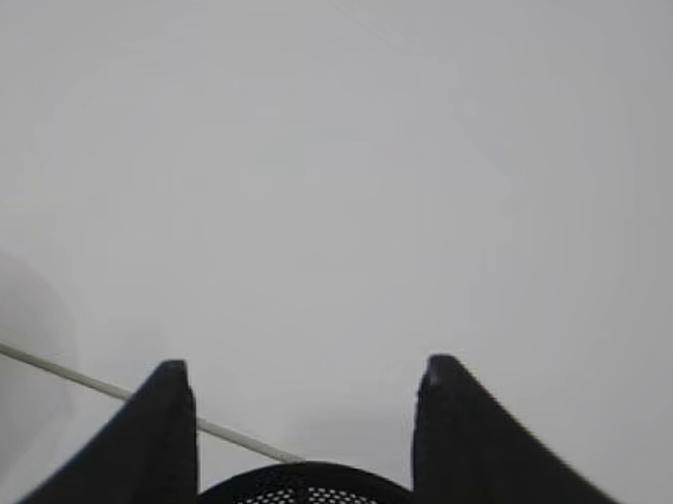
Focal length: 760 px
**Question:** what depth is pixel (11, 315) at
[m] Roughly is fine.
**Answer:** About 0.36 m from the camera.

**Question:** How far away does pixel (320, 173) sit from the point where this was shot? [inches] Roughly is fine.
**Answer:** 17 in.

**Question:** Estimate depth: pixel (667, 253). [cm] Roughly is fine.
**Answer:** Close to 38 cm.

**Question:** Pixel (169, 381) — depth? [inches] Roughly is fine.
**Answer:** Approximately 4 in.

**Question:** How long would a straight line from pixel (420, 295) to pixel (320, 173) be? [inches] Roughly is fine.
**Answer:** My estimate is 4 in.

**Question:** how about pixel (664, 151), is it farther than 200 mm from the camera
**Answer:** Yes.

